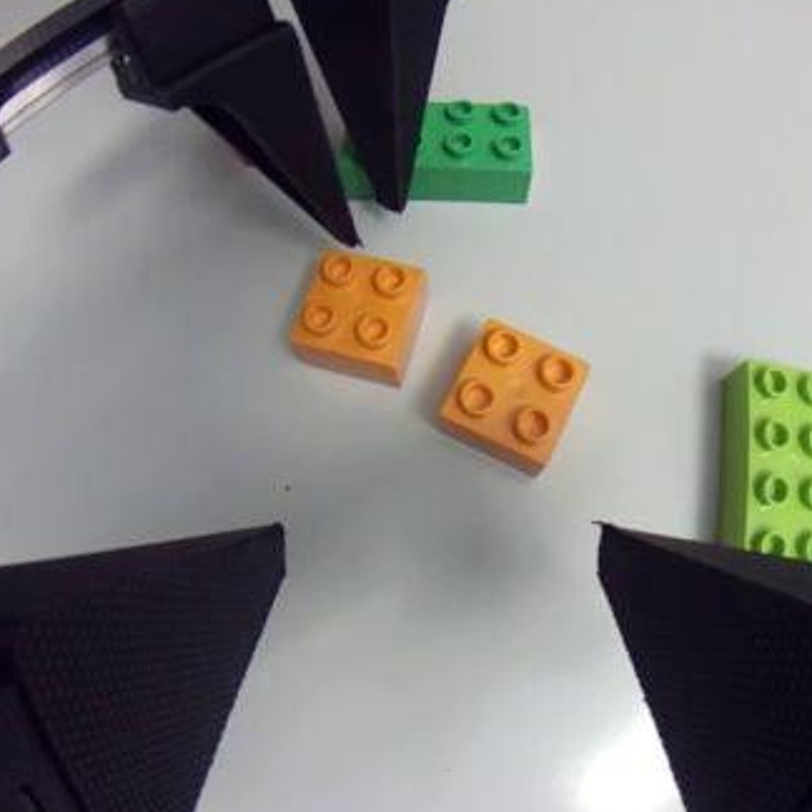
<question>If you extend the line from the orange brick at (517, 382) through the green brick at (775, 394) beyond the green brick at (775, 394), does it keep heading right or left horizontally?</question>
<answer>Right</answer>
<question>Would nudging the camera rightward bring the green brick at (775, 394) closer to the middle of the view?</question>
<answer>Yes</answer>
